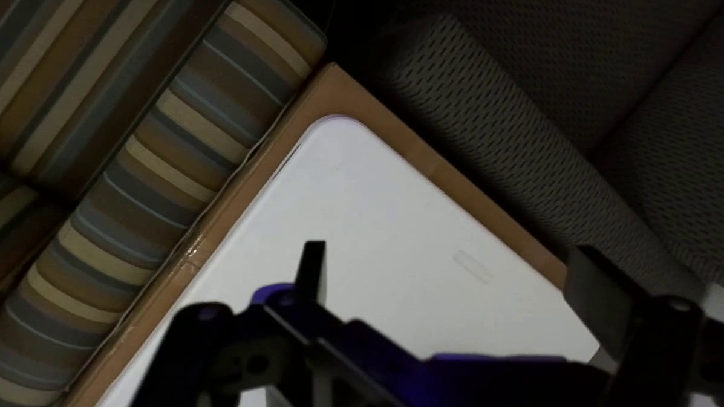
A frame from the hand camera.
**Locate the white table with one point.**
(x=368, y=206)

**Quick one: depth of point (x=234, y=363)?**
4.4 inches.

